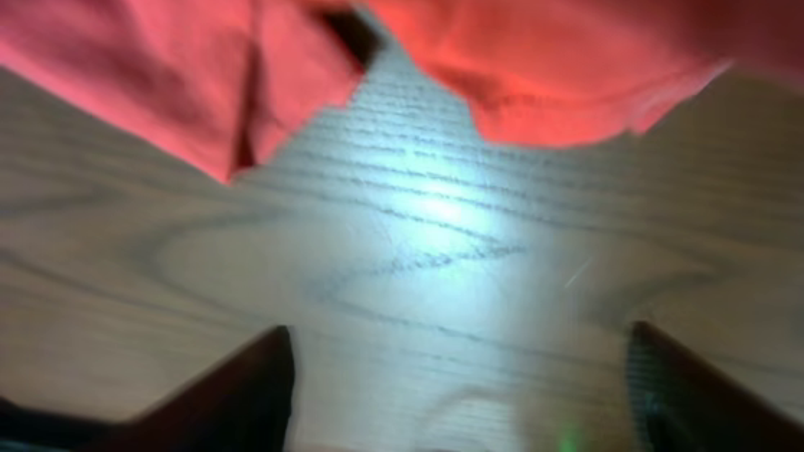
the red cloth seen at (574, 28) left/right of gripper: Right
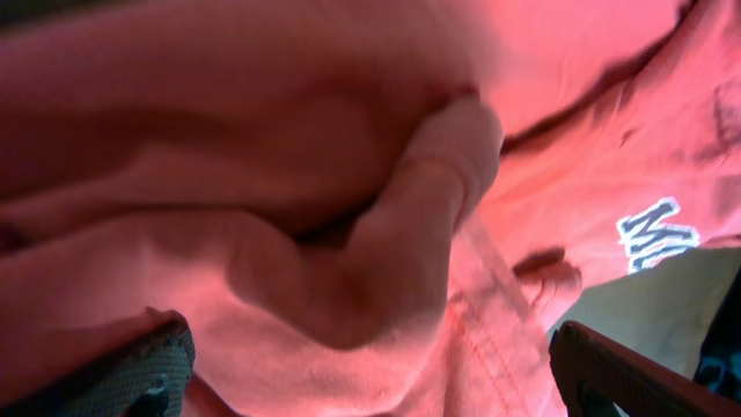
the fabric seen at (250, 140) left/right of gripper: Left
